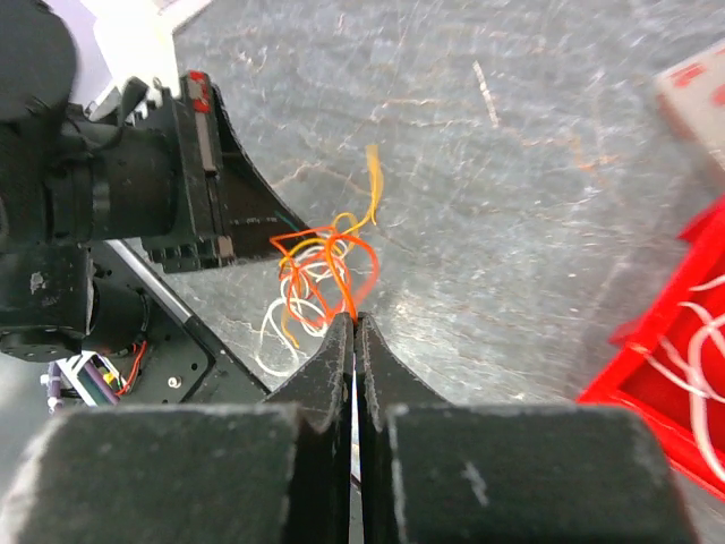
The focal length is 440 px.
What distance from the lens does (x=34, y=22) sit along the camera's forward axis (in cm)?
13.9

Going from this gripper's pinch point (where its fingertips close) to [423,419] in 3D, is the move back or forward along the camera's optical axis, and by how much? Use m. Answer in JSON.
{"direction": "back", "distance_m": 0.116}

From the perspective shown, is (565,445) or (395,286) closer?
(565,445)

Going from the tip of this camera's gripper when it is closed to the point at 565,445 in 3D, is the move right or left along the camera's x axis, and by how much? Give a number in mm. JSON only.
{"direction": "right", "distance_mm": 17}

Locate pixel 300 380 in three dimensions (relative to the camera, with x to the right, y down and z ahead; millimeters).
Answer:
(-12, 22, 92)

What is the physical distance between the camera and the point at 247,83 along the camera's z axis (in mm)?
453

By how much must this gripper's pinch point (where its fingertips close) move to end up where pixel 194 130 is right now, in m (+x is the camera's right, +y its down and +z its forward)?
(-0.080, -0.089, 0.069)

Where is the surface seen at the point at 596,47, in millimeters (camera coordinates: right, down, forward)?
(195, -186, 362)

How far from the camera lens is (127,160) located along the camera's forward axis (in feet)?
0.670

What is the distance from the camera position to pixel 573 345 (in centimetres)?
31.1

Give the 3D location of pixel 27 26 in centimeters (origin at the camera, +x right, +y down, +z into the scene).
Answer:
(-10.4, -7.7, 13.8)

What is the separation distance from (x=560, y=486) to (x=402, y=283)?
0.327 metres

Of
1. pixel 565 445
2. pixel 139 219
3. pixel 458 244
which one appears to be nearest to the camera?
pixel 565 445

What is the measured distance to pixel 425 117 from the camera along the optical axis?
388mm

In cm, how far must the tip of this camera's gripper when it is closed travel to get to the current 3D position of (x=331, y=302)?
22.0

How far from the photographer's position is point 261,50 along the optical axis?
460mm

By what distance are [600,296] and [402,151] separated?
19.6 centimetres

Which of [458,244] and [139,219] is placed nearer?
[139,219]

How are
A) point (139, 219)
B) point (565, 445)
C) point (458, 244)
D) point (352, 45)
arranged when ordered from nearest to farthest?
point (565, 445) < point (139, 219) < point (458, 244) < point (352, 45)

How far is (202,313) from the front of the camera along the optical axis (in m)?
0.399

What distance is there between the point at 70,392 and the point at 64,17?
0.417 m

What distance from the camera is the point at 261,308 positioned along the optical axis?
0.384 metres

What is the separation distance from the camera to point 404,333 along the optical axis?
0.346 m

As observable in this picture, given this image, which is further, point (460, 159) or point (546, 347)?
point (460, 159)

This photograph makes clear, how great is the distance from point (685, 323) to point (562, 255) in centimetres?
8.9

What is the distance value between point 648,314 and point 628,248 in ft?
0.319
